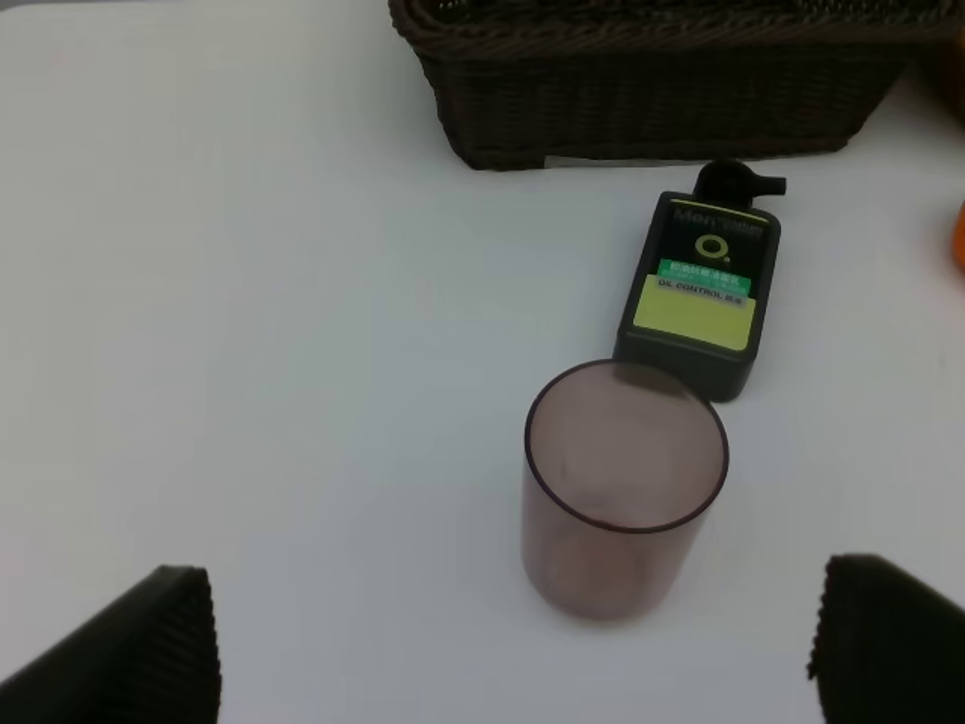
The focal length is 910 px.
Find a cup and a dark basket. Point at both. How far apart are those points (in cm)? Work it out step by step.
Cup: at (628, 453), depth ≈ 36.3 cm
Dark basket: at (537, 79), depth ≈ 47.5 cm
Difference across the image ≈ 18.6 cm
Depth difference = 47.5 − 36.3 = 11.2 cm
Distance = √(difference across the image² + depth difference²) = √(18.6² + 11.2²) = 21.7 cm
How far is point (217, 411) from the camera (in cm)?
43.6
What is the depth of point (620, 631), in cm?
37.7
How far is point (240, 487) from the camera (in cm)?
41.2
